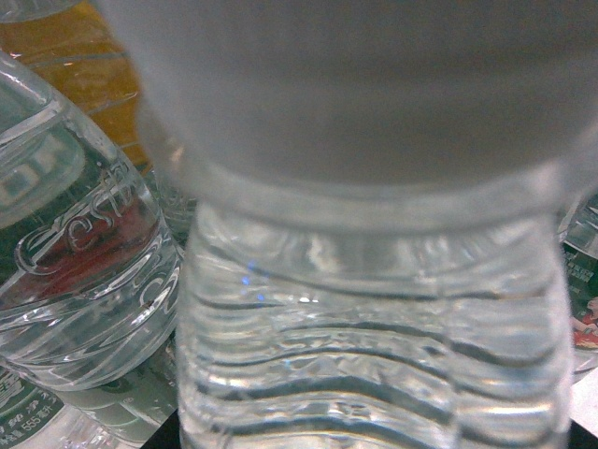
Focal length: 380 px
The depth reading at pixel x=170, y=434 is 0.082 meters.
